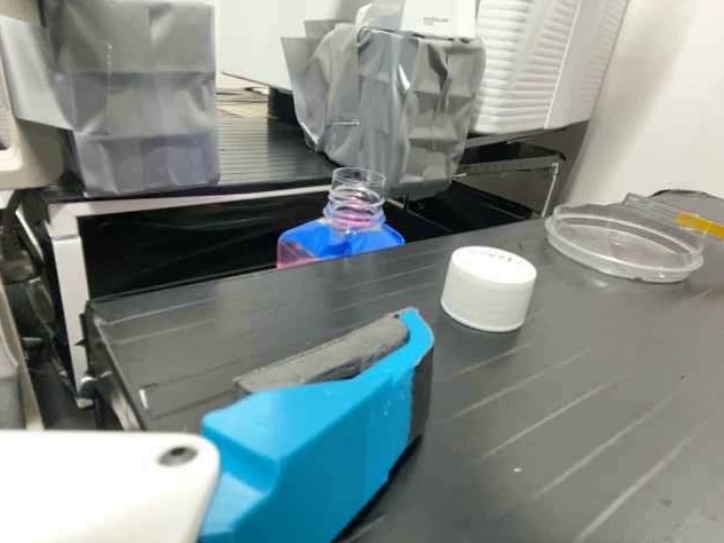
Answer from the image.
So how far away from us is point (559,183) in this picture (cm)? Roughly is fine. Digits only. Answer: 77
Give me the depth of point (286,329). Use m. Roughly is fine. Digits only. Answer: 0.21
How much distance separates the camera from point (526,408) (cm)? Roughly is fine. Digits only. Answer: 18
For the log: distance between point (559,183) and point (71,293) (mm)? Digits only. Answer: 679
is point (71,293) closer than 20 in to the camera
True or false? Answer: True.
